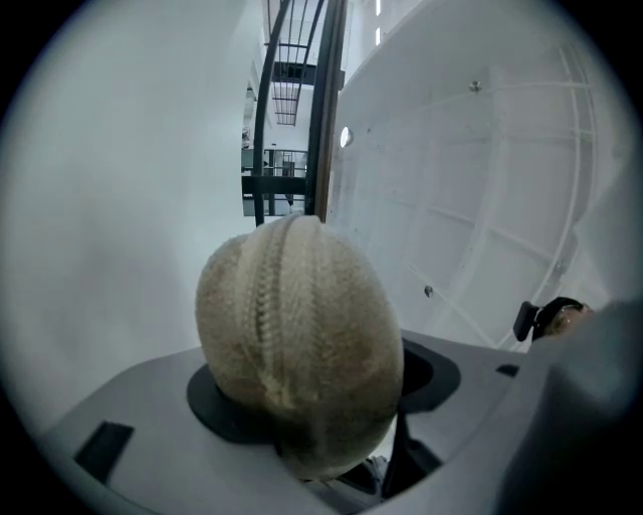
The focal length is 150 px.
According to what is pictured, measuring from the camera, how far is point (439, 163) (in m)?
1.410
